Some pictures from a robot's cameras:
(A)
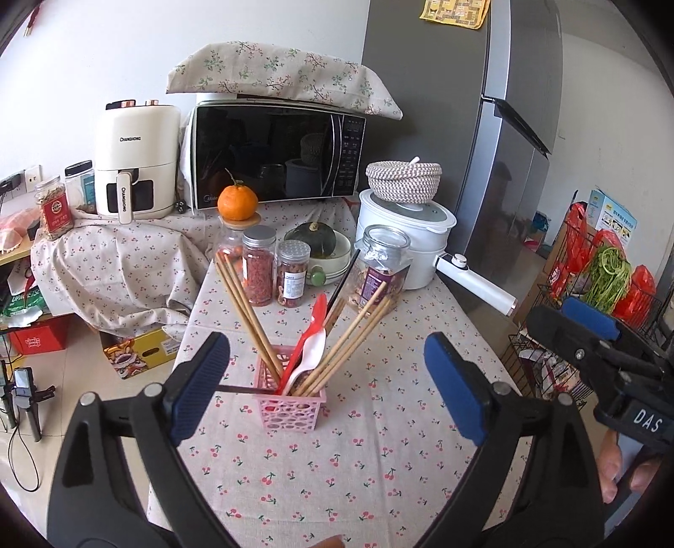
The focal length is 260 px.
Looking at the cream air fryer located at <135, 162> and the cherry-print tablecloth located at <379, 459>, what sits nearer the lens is the cherry-print tablecloth.
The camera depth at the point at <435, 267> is 555 mm.
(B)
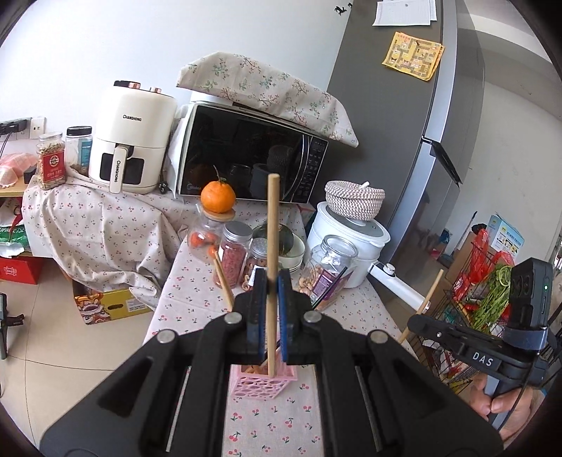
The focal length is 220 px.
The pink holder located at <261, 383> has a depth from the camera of 221 mm.
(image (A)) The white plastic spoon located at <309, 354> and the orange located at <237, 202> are 335 mm apart.
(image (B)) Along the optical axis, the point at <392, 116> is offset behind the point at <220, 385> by 596 mm.
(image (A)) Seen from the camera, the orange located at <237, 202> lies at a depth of 472 mm.
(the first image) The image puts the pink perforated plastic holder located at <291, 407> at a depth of 250 mm.
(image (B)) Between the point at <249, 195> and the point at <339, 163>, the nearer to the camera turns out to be the point at <249, 195>.
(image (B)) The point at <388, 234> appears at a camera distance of 570 mm.
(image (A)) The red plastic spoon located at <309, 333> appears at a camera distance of 264 mm.
